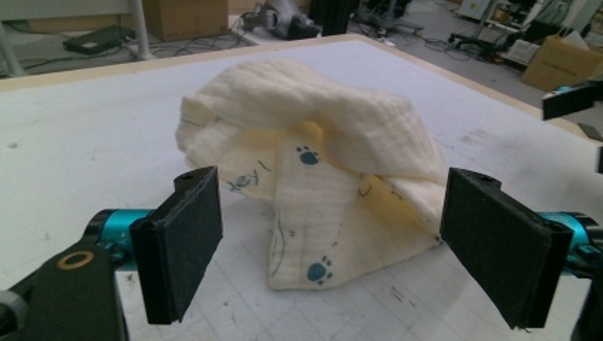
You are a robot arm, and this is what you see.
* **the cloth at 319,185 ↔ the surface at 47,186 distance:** 18 cm.
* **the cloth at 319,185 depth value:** 17 cm.
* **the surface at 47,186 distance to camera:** 20 cm.
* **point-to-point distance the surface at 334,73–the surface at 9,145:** 35 cm.
